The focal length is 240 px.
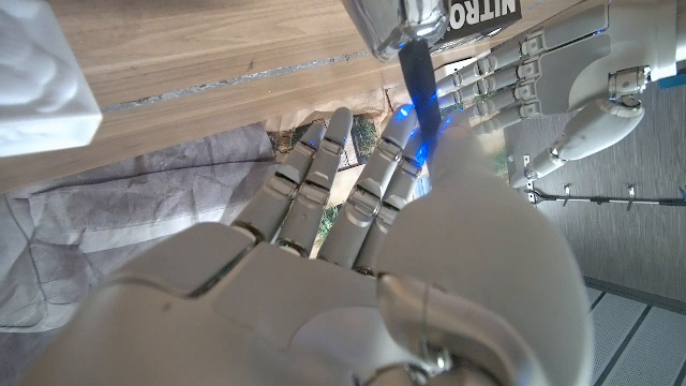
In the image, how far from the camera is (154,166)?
45.8 centimetres

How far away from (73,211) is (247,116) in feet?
1.091

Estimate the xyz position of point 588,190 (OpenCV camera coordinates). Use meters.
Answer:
(1.460, -0.062, 1.449)

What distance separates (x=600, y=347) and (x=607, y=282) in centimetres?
47.7

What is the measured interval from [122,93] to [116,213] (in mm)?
329

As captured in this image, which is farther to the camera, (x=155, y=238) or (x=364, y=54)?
(x=155, y=238)

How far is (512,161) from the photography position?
174.5cm

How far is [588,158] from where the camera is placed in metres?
1.394

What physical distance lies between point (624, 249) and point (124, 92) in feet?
7.297

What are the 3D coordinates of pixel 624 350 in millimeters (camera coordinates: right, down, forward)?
(1438, 713, 1248)

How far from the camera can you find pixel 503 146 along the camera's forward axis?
84.5 centimetres

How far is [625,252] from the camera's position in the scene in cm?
142.0

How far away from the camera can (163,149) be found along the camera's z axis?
1.506 feet

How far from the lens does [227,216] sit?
1.729 ft

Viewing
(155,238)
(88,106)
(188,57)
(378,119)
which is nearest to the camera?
(88,106)

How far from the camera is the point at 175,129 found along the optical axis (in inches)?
14.52

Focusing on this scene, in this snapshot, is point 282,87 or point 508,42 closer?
point 508,42

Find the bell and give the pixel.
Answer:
(405,21)
